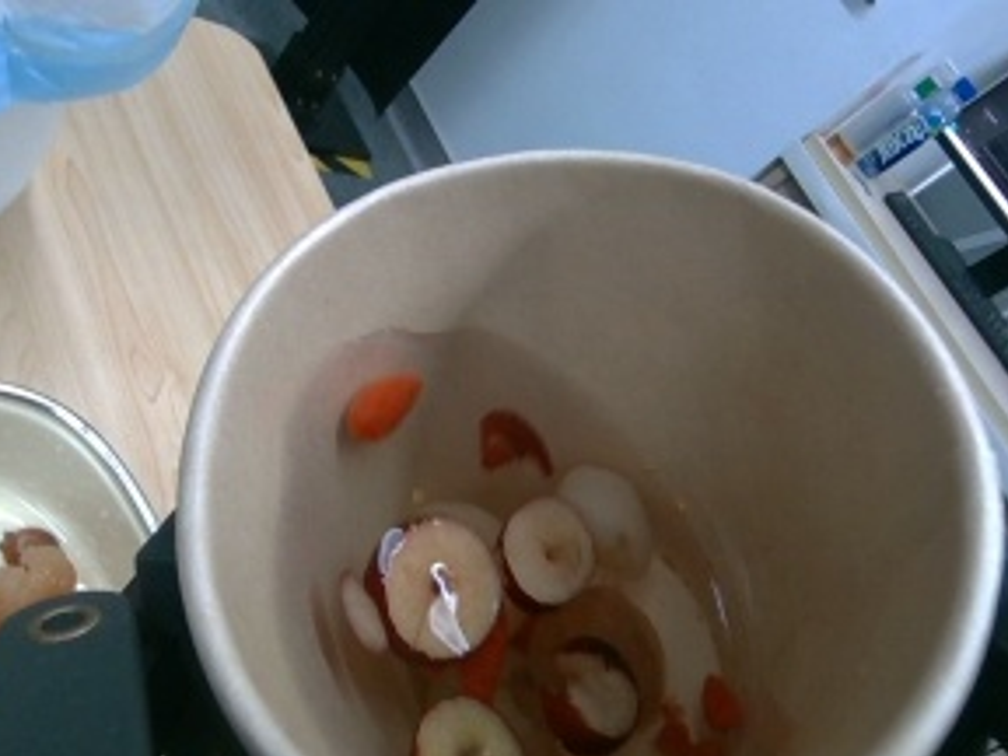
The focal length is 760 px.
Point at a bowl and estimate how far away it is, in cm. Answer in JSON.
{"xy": [610, 299], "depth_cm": 10.9}
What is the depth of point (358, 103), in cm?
177.4
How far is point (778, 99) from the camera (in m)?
1.30
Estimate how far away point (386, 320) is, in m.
0.10
